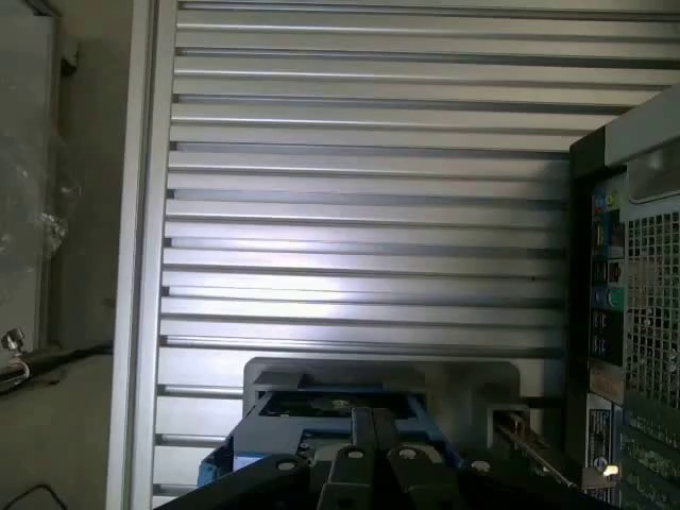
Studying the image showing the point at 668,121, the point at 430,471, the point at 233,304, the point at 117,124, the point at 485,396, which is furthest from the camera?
the point at 117,124

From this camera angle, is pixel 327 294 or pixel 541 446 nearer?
pixel 541 446

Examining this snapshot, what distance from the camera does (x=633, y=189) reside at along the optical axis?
0.881ft

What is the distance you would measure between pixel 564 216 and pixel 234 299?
0.899 ft

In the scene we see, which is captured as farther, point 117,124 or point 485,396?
point 117,124

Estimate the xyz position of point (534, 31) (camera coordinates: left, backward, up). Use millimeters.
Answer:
(-162, -341, 189)

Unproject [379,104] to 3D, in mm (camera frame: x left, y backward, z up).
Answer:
(-33, -341, 127)

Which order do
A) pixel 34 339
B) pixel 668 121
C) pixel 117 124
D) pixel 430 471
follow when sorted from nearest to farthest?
pixel 430 471 < pixel 668 121 < pixel 34 339 < pixel 117 124

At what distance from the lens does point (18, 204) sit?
1050 millimetres

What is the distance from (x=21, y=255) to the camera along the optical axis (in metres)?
1.050

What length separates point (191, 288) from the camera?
34.0cm

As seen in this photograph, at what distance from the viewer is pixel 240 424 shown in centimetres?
20.9

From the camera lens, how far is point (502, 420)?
0.943 ft

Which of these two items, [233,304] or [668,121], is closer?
[668,121]

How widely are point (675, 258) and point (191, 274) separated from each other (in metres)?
0.328

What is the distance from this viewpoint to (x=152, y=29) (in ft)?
1.155

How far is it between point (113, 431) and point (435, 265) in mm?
291

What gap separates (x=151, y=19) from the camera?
352 mm

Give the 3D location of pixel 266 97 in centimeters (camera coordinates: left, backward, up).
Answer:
(6.1, -34.5, 13.5)

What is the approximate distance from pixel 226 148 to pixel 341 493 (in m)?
0.308

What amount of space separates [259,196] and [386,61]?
0.152 meters

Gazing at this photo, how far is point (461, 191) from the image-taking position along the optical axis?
0.336m

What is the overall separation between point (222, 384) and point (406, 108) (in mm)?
268
